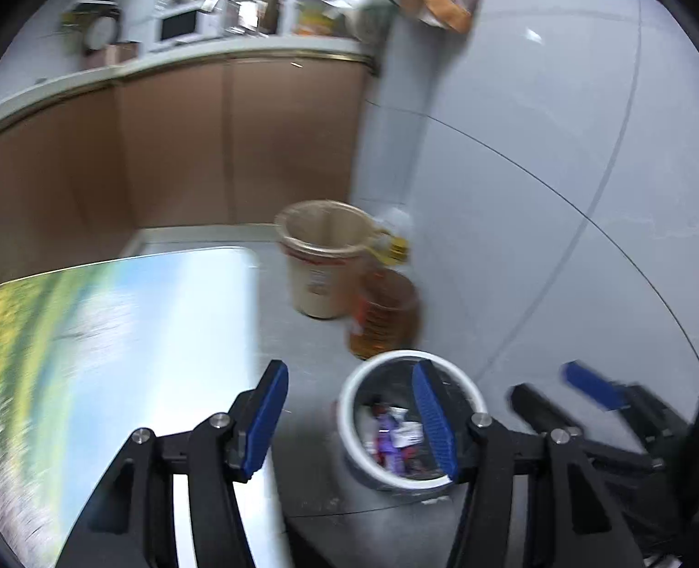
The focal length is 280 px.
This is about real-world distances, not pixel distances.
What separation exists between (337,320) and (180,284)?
625 mm

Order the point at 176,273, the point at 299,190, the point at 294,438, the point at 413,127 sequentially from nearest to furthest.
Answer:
the point at 176,273 < the point at 294,438 < the point at 413,127 < the point at 299,190

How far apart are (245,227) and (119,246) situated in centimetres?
54.0

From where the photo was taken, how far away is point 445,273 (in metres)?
0.621

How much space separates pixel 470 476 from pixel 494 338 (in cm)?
43.8

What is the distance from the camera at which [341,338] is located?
81.8cm

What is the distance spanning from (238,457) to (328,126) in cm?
96.7

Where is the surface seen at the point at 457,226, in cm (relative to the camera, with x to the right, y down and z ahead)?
(23.2, -12.4, 56.3)

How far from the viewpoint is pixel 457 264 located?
567 mm

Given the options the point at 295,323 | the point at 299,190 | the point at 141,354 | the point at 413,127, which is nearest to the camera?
the point at 141,354

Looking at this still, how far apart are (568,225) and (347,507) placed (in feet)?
2.167

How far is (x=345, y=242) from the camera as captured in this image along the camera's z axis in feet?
2.903

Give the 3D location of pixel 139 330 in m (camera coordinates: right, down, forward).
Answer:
(-0.210, 0.045, 0.221)

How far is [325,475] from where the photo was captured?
1.717ft

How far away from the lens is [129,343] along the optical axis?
0.207 metres

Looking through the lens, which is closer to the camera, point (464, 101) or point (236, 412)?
point (236, 412)

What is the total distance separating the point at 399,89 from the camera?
625 millimetres

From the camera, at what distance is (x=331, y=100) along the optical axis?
776 millimetres

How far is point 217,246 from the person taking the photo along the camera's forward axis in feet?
3.535

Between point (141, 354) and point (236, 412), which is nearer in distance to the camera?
point (236, 412)

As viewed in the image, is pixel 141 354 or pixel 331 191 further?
pixel 331 191

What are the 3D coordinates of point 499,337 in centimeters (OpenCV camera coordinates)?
(25.3, 9.0, 42.2)

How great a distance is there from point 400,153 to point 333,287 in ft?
1.451
